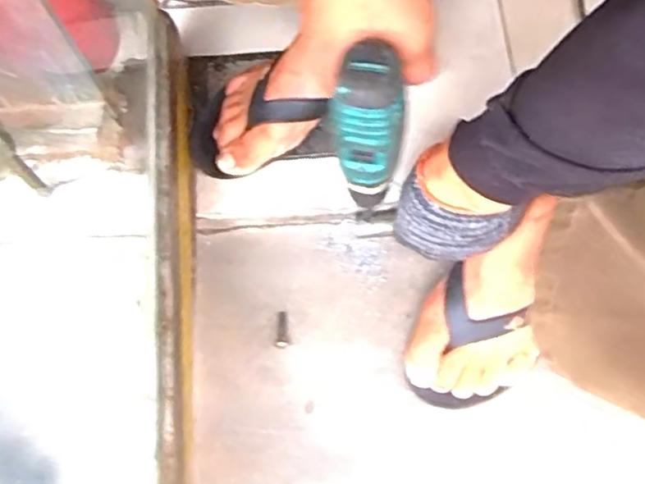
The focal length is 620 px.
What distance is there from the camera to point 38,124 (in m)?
0.63

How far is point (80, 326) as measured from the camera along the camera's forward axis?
62.6 centimetres

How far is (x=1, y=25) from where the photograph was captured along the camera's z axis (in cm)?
50.3

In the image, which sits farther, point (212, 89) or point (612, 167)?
point (212, 89)

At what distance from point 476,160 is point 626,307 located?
13.2 centimetres

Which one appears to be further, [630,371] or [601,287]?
[601,287]

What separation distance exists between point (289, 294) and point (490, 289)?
203 mm

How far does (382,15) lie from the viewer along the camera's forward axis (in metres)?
0.37

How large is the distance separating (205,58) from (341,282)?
28.9 cm

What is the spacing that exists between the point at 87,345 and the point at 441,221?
0.38 m

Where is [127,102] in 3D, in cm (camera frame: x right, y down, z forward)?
(-20.8, -14.8, 65.7)

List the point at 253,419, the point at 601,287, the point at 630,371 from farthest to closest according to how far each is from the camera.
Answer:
1. the point at 253,419
2. the point at 601,287
3. the point at 630,371

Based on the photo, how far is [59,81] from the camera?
1.914 ft

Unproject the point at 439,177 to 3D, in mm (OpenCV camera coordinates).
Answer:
(89, -49, 467)

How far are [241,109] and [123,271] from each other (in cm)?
20.5

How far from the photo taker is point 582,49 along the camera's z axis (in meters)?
0.31

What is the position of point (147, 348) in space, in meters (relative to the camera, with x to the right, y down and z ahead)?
(-0.178, 0.108, 0.625)

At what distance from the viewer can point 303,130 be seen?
0.60m

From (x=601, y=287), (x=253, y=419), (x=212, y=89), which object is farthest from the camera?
(x=212, y=89)

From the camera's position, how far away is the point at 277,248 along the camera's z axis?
645 millimetres

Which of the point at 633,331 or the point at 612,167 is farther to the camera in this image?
the point at 633,331

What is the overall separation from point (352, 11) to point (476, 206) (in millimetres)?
175

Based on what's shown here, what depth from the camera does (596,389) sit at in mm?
398
